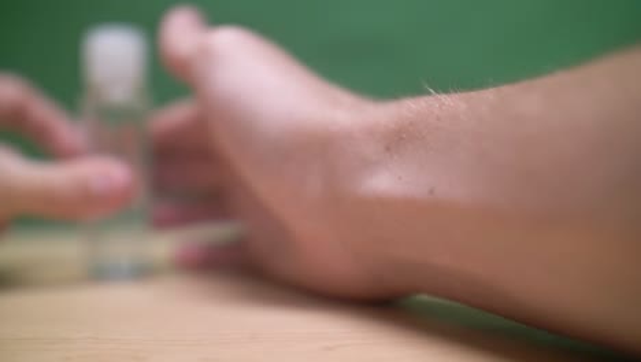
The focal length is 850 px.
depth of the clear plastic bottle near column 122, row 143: 13.7 in
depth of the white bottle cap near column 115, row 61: 12.7 in
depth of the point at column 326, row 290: 10.9 in
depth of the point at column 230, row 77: 11.3 in
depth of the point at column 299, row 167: 10.5 in
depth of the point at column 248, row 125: 10.9 in
